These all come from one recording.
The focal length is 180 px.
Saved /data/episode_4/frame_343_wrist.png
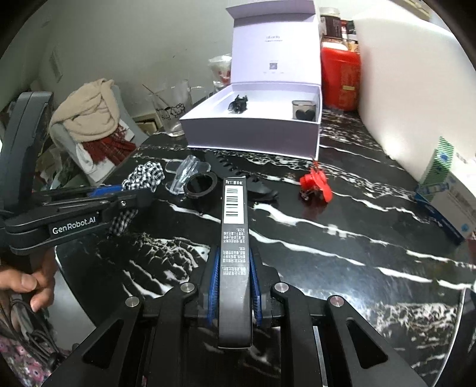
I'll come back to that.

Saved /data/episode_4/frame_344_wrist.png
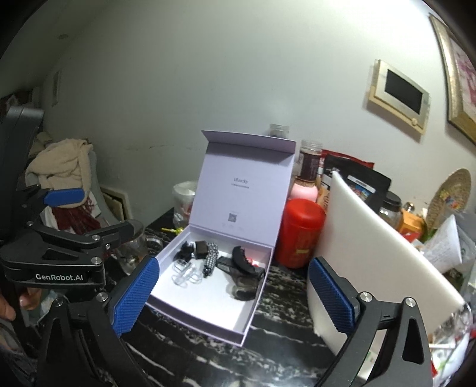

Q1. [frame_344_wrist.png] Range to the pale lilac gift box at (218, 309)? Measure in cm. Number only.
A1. 31.5

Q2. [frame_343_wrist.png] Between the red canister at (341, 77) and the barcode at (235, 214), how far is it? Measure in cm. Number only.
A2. 39.7

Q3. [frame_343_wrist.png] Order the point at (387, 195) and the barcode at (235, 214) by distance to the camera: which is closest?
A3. barcode at (235, 214)

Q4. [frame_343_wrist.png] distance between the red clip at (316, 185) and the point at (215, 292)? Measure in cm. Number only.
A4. 14.9

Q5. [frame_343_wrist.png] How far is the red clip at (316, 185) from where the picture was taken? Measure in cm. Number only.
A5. 17.9

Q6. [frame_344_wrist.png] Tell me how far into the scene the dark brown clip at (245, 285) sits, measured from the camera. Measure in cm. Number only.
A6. 32.3

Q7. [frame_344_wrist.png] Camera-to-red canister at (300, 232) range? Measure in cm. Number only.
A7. 36.9

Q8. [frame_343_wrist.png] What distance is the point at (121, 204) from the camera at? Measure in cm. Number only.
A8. 13.5

